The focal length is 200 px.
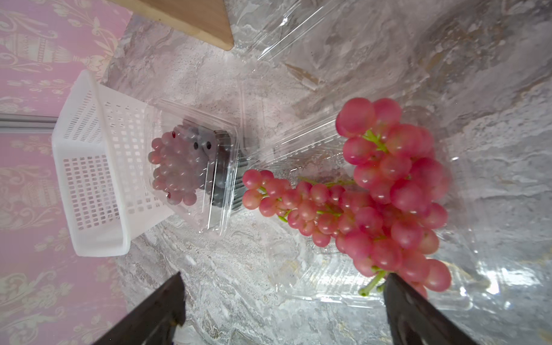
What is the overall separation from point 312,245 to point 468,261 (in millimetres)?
137

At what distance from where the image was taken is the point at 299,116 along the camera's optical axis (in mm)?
230

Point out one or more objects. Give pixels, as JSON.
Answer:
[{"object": "open clear plastic clamshell tray", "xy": [319, 290]}]

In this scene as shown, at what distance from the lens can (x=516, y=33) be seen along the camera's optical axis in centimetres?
13.1

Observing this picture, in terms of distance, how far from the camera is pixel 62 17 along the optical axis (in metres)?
0.408

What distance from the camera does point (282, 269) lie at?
27.2 cm

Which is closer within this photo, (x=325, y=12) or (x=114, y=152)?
(x=325, y=12)

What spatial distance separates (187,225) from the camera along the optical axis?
394 mm

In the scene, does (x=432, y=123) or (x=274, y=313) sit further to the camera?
(x=274, y=313)

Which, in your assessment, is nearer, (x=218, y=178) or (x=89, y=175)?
(x=218, y=178)

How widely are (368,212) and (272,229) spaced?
158 mm

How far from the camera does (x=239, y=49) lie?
268 mm

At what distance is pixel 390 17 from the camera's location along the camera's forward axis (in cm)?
17.0

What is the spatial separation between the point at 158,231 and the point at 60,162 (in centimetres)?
29.4

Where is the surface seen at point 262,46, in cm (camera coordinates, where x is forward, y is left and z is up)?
(24.7, 1.7, 14.3)

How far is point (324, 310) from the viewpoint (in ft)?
0.800

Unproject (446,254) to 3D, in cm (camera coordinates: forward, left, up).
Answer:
(16.8, -14.3, -6.4)

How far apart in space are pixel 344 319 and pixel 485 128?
0.216m
